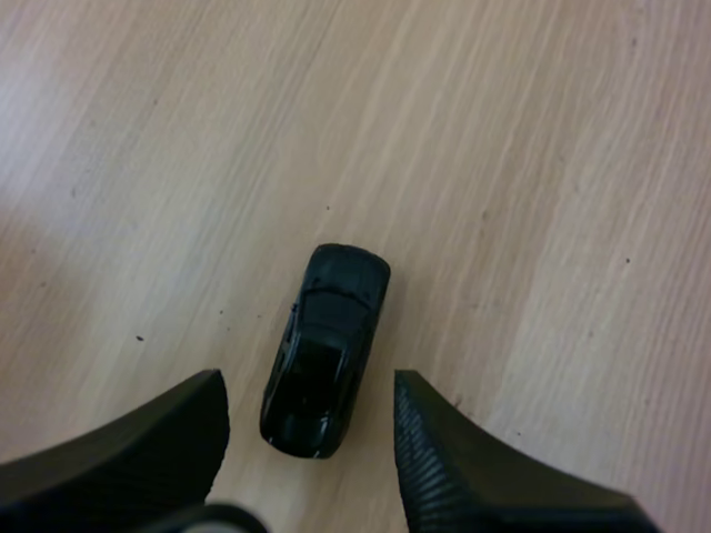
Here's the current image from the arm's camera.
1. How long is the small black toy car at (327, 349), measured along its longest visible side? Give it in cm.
close to 6.8 centimetres
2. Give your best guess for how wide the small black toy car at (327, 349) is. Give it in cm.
My estimate is 2.7 centimetres.
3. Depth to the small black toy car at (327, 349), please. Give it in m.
I'd say 0.130 metres.
